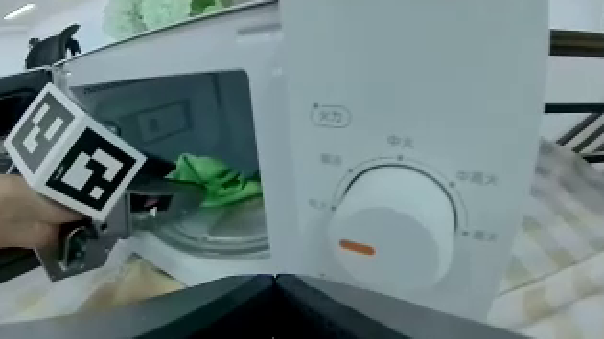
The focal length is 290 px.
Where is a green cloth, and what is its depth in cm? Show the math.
Pixel: (223, 186)
Edges: (176, 166), (246, 199)
Size in the image = √((246 − 176)² + (199 − 166)²) = 77 px
Real size ≈ 9.4 cm
Distance from the camera = focal length × real size / size in the image = 290 × 9.4 / 77 = 35.4 cm
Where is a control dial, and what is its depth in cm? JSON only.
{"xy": [394, 223], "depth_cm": 7.7}
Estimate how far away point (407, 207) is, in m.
0.07
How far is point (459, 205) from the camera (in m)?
0.08
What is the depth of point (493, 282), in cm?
7.8
